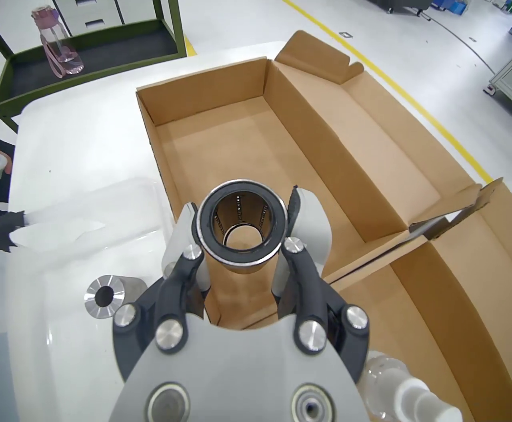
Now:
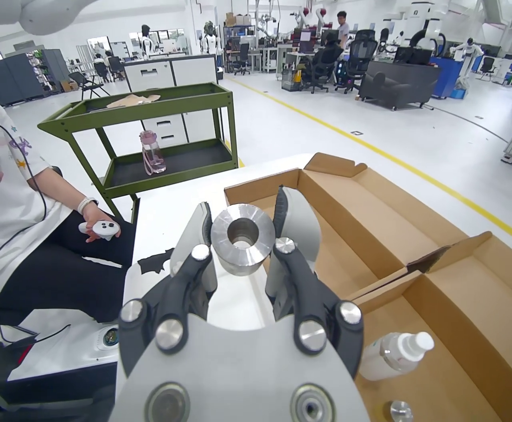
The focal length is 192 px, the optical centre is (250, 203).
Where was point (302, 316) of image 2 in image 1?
on the gripper
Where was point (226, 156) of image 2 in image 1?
[171, 45]
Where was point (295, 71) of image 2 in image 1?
out of view
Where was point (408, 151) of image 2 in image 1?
[397, 66]
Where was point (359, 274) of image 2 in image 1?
[336, 227]
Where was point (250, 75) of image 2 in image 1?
out of view
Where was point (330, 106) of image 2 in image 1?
out of view
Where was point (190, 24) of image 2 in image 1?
out of view
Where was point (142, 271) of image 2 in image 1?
out of view
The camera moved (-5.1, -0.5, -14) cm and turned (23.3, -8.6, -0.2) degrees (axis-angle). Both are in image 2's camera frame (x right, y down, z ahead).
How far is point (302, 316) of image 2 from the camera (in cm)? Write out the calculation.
Same point in image 1: it moves with the camera, so can't triangulate
Depth ≈ 6.2 cm
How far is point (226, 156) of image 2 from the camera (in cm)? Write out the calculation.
Same point in image 1: (171, 45)
Lens distortion: too large to triangulate
Depth ≈ 108.1 cm
